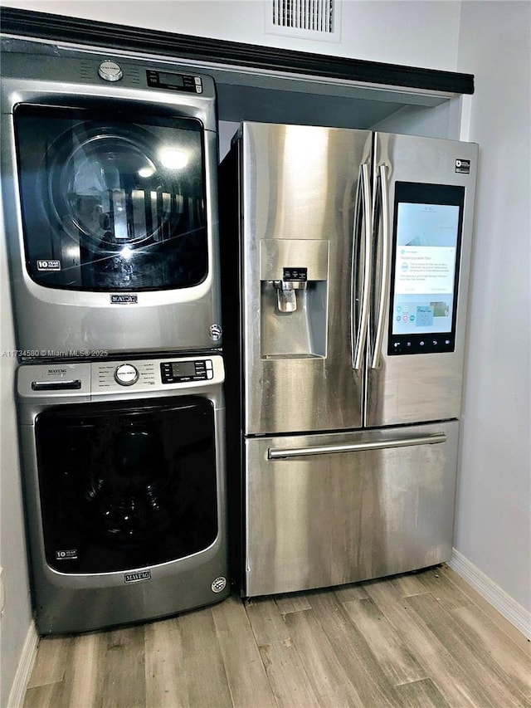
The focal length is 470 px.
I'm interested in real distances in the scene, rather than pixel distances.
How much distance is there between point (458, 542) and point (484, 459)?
436mm

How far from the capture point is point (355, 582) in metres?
1.94

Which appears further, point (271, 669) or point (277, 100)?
point (277, 100)

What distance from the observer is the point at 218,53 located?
5.18 feet

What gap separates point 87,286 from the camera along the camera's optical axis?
59.8 inches

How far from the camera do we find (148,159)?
154 centimetres

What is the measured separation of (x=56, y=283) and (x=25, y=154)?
1.30 feet

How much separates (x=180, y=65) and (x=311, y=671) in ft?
6.91

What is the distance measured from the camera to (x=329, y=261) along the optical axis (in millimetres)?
1677

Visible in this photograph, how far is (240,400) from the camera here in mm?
1729

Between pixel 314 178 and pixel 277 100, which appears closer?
pixel 314 178

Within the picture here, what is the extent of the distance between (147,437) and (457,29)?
1.99m

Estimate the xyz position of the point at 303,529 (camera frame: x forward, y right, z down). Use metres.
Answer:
(1.81, 0.15, 0.68)

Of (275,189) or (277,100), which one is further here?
(277,100)

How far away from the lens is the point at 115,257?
1538 mm

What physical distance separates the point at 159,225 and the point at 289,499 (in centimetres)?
110

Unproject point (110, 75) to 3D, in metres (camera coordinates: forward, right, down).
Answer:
(1.46, -0.48, -0.87)

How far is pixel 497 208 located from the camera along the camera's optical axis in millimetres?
1781

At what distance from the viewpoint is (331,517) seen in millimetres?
1834

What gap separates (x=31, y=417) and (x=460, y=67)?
208cm

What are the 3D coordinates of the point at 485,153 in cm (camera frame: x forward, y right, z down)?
(183, 86, -78)
